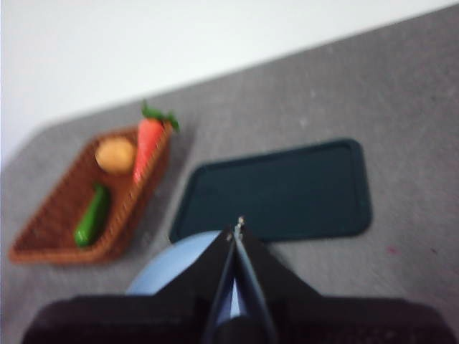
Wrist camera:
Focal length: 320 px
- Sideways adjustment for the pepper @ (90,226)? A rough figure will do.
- 22 cm to the left
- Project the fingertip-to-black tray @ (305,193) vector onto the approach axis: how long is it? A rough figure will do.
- 27 cm
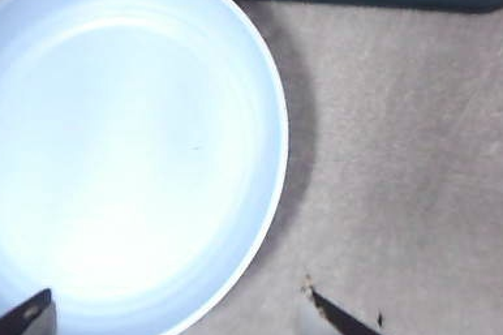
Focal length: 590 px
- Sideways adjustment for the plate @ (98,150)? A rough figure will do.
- 4 cm to the left
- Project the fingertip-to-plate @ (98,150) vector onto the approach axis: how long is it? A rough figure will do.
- 18 cm
